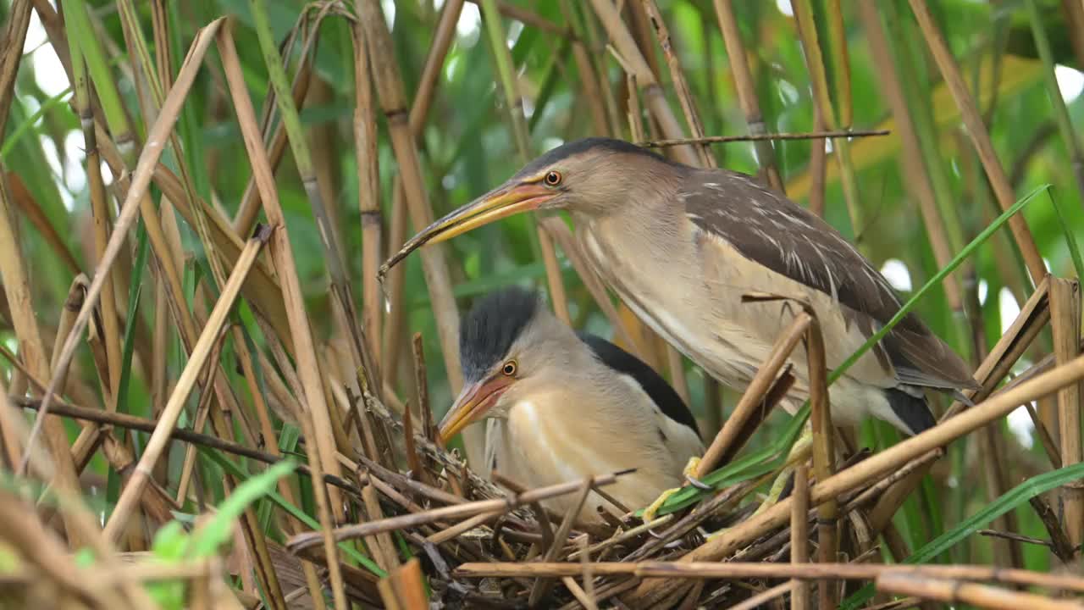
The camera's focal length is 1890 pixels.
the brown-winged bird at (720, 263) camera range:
72 cm
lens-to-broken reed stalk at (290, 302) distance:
60 cm
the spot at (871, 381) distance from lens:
72 cm
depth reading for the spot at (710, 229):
73 cm
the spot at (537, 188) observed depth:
74 cm
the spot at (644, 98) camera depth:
74 cm
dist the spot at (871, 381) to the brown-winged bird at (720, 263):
7 cm
